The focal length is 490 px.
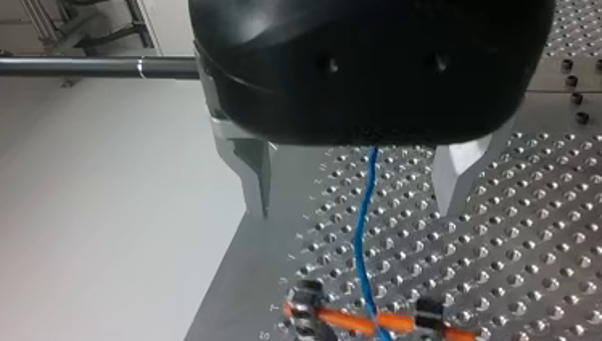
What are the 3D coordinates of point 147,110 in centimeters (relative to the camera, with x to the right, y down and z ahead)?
(-59.1, -23.2, 191.1)

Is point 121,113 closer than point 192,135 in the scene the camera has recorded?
No

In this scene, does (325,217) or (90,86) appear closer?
(325,217)

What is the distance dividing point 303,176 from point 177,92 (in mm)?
1683

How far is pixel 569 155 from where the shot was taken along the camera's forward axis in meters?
0.373

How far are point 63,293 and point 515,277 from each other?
4.209 ft

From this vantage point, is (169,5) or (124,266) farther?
(169,5)

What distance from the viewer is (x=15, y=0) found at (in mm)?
2320

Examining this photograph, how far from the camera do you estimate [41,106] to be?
2.060m

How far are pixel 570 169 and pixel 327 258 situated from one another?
196 mm

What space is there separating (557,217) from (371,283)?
138mm

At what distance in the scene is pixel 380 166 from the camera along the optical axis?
396 millimetres

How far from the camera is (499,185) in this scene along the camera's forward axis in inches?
14.12

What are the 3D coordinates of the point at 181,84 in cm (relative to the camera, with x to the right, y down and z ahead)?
(-48.8, -35.1, 201.8)

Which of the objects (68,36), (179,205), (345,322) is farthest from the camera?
(68,36)

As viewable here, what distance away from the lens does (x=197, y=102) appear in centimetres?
190.0

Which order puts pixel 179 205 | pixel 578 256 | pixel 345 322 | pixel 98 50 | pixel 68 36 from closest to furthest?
pixel 345 322 < pixel 578 256 < pixel 179 205 < pixel 68 36 < pixel 98 50

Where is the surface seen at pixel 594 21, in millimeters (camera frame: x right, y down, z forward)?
(321, -163, 529)

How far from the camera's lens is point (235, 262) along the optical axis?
0.338 meters

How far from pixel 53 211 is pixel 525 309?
1.560 meters

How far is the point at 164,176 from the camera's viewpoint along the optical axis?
5.262 ft

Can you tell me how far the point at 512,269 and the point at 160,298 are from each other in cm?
110.0

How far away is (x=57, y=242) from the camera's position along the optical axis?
1450 millimetres
